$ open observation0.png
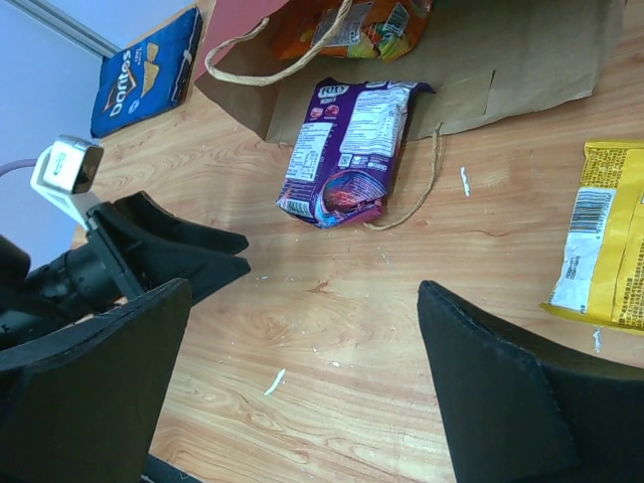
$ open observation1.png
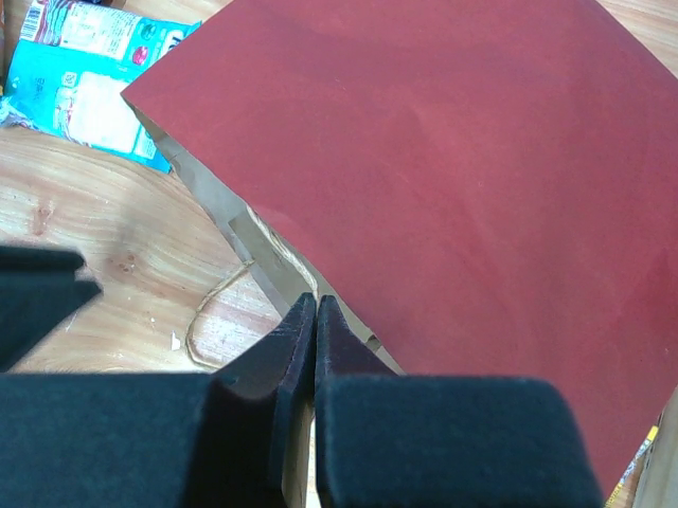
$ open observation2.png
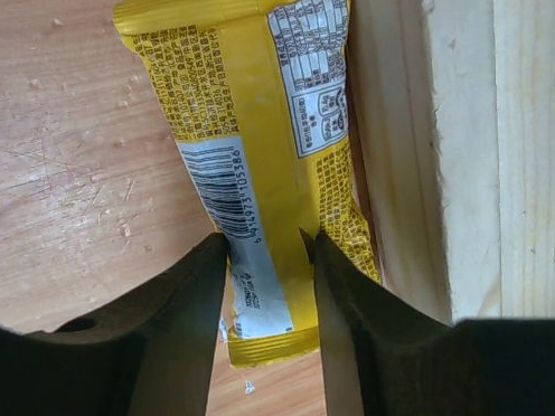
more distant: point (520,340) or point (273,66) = point (273,66)
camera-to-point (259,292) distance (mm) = 143
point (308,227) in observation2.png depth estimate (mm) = 136
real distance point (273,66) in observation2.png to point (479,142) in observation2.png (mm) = 55
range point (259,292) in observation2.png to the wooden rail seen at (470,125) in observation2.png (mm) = 82
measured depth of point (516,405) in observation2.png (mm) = 30
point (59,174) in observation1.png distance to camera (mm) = 372
